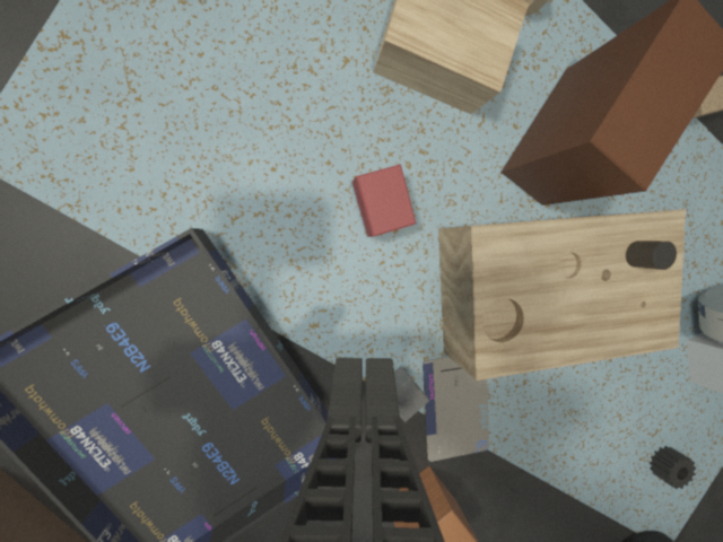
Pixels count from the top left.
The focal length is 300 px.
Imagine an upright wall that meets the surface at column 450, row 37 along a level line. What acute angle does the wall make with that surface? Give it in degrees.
90
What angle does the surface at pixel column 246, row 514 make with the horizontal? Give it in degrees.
89
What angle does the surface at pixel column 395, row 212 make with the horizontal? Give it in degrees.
0
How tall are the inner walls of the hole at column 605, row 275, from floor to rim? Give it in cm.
0.6
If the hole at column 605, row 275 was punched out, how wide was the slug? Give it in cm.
0.8
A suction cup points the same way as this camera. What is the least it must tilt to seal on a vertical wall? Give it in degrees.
79
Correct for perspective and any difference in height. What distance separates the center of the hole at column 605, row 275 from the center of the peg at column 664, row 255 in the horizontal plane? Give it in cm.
2.6
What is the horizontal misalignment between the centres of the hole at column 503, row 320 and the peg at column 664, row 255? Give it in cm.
10.3
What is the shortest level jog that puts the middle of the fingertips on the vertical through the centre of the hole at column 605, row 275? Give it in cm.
17.3
